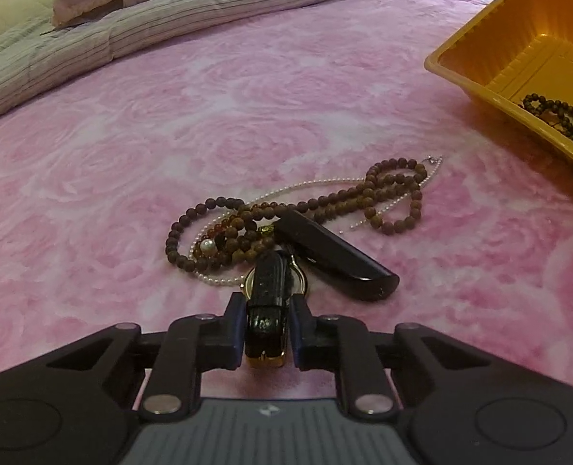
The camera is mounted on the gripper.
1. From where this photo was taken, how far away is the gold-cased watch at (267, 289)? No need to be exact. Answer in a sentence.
The depth is 143 mm.
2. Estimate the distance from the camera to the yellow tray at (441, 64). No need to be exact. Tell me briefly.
305 mm, roughly.
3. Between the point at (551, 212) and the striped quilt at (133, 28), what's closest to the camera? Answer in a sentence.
That's the point at (551, 212).
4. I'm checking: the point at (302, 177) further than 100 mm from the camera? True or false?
true
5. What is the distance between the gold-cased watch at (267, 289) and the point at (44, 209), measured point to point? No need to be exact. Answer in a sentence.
It's about 252 mm.
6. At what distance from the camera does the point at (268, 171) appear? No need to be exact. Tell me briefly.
279 mm or so.
